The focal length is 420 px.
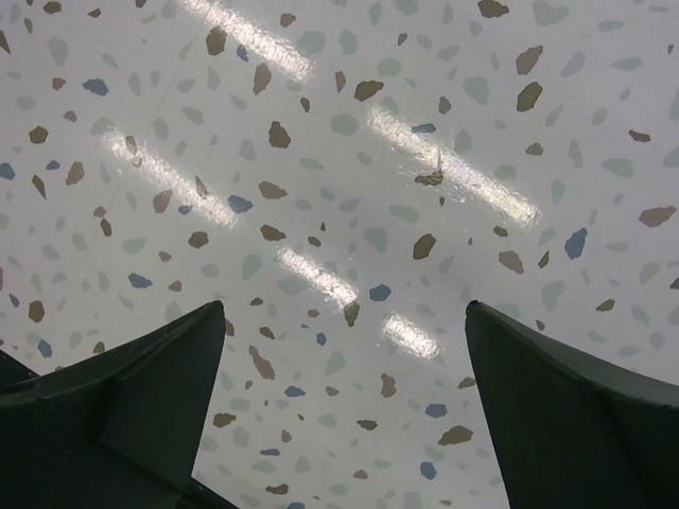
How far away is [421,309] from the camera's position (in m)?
0.302

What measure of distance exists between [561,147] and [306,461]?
0.300 meters

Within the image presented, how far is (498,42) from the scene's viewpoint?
0.267 metres

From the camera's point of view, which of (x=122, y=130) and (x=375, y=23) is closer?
(x=375, y=23)

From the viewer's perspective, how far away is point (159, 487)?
98 mm

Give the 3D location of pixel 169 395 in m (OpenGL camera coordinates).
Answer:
(-0.044, -0.033, -0.102)

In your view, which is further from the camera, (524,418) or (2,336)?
(2,336)

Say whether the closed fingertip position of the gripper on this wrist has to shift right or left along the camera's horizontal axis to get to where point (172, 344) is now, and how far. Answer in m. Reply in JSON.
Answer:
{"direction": "left", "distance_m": 0.043}

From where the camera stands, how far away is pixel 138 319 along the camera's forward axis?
1.078 ft

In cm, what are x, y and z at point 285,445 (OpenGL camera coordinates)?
(-5.0, -14.8, -33.3)

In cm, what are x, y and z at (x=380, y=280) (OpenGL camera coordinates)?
(2.3, -1.4, -30.2)

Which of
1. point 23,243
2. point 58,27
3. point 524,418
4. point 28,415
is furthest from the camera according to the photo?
point 23,243

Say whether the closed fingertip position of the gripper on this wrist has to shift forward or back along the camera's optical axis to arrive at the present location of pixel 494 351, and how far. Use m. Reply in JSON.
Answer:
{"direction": "back", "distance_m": 0.029}

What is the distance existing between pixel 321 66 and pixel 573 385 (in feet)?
0.863

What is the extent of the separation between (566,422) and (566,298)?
23.5 centimetres

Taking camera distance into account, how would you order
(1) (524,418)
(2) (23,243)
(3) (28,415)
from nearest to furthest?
(3) (28,415) < (1) (524,418) < (2) (23,243)

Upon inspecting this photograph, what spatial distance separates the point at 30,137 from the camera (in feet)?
1.028

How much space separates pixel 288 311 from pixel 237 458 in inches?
5.31

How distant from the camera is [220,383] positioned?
330 millimetres

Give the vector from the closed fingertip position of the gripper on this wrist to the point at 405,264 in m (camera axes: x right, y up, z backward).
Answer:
(0.043, 0.015, -0.148)

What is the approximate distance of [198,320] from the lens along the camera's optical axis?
123 mm

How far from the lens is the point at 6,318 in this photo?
0.342 metres

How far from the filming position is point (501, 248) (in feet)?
0.947

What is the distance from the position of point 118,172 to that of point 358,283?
0.649 ft

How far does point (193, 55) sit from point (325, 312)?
205 mm

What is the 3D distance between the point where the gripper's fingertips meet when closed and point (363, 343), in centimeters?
16.8

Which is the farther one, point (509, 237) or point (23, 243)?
point (23, 243)
